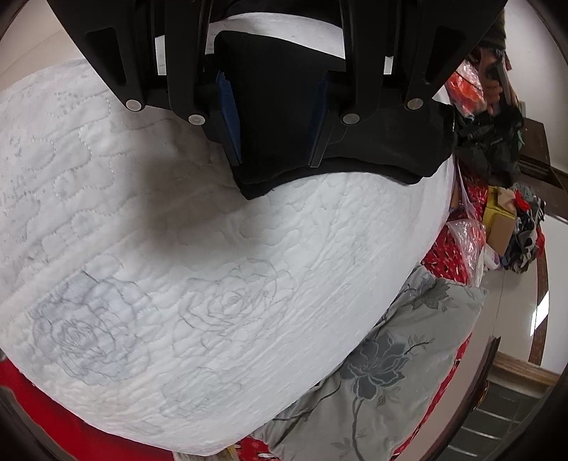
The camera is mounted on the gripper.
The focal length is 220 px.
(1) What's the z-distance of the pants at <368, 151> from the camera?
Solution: 20.8cm
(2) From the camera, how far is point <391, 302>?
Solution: 45.8cm
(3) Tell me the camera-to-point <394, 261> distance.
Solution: 36.2cm
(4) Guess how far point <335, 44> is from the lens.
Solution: 17.7cm
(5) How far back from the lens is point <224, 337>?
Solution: 16.6cm
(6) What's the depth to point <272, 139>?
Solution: 14.1cm
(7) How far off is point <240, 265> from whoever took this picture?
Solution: 16.0cm
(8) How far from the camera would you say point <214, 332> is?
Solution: 15.8cm
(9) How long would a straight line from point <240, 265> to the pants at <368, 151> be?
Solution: 16.9cm
